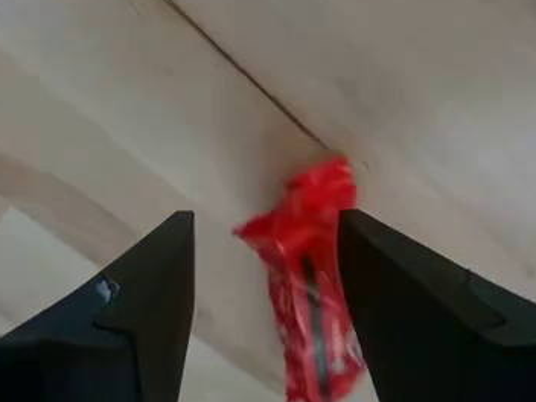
Input: For the red-wrapped candy at (308, 280), what's the left/right correction for the gripper? [inches]
Output: Right 0.3 inches
Input: In the camera on the hand, the red-wrapped candy at (308, 280) is how much up or down from the gripper center line? [inches]
Output: Down 0.6 inches
Input: How far does the TCP still need to travel forward to reach the level of the red-wrapped candy at (308, 280)? [inches]
Output: 0.2 inches
